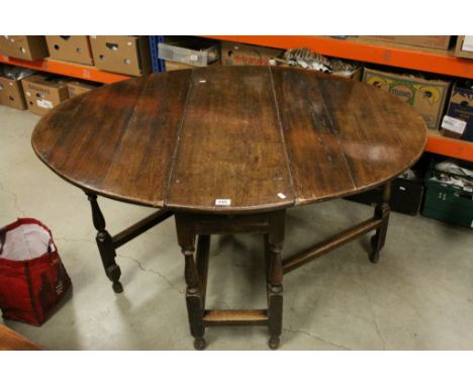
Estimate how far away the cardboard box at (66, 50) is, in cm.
336.7
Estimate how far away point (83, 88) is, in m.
3.611
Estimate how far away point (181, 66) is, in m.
2.865
